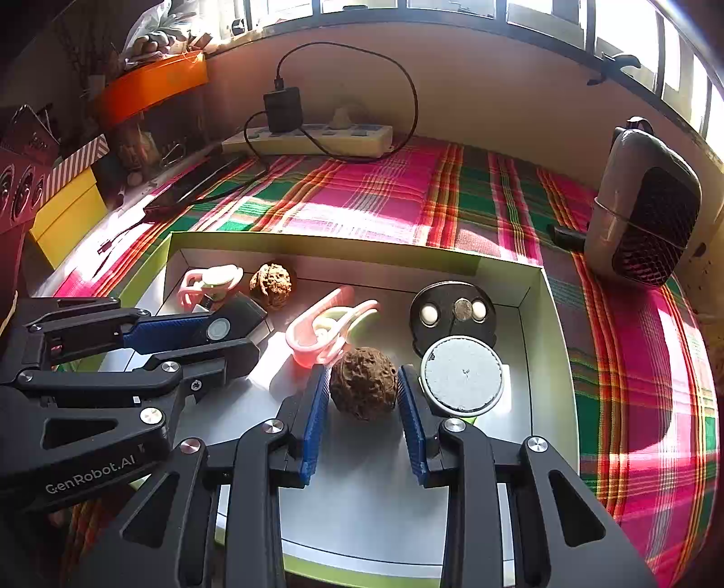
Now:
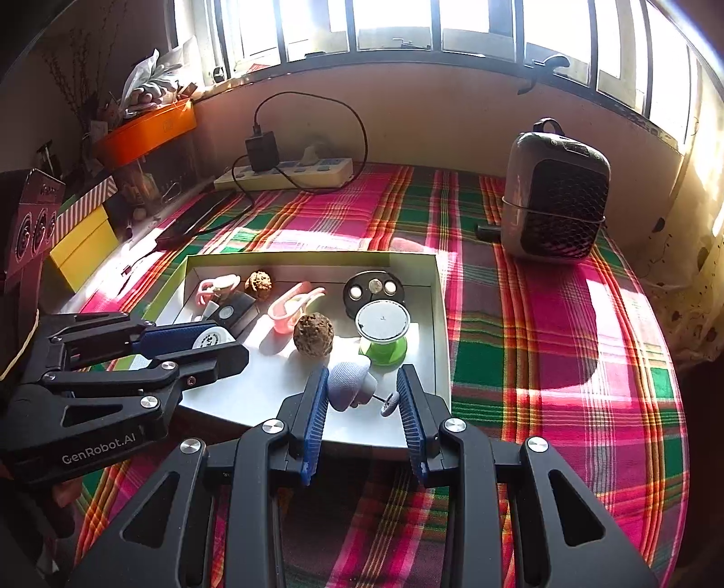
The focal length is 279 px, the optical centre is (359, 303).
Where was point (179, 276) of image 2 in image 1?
[159, 259]
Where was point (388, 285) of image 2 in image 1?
[476, 307]
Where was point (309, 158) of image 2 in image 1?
[340, 122]
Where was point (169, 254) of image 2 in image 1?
[157, 228]
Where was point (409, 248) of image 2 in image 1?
[482, 247]
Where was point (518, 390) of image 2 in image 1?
[611, 456]
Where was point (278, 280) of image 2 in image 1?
[300, 277]
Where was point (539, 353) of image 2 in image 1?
[629, 406]
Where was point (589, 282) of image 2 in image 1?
[660, 312]
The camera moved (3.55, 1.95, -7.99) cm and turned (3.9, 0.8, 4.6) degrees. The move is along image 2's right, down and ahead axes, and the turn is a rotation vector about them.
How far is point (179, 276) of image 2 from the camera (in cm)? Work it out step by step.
Match in image 1: (159, 259)
Lens distortion: too large to triangulate
Depth ≈ 23.4 cm
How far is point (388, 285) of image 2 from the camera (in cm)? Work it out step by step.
Match in image 1: (476, 307)
Lens distortion: too large to triangulate
Depth ≈ 21.1 cm
